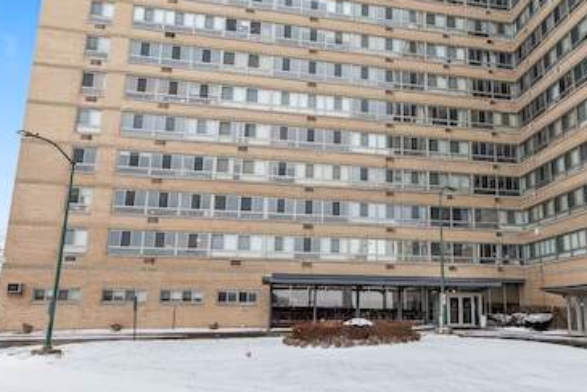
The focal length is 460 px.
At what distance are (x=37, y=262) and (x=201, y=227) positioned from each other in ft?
36.8

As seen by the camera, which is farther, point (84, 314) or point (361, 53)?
point (361, 53)

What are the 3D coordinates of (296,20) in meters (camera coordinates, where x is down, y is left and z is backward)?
(-15.43, -0.62, -42.24)

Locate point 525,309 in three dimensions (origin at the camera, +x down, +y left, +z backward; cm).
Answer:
(952, -1949, -3562)

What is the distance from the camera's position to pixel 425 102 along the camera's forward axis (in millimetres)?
40998

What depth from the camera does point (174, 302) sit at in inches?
1381

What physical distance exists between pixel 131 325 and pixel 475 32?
39669 millimetres

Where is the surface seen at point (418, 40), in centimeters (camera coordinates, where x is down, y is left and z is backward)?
(-1444, -1192, -4275)

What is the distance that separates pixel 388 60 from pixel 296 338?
100 ft

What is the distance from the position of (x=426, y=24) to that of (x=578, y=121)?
56.4 ft

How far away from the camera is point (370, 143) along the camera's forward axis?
39.8 m

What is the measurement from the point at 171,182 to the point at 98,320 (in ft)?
36.8

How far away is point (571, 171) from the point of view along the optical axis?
33.4m

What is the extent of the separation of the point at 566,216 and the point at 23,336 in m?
39.0

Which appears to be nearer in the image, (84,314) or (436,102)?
(84,314)

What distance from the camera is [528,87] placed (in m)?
40.7

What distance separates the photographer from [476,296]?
121 ft

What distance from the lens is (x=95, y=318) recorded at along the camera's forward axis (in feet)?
114

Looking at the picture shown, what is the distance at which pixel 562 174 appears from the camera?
34523 millimetres

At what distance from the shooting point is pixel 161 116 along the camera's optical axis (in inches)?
1538
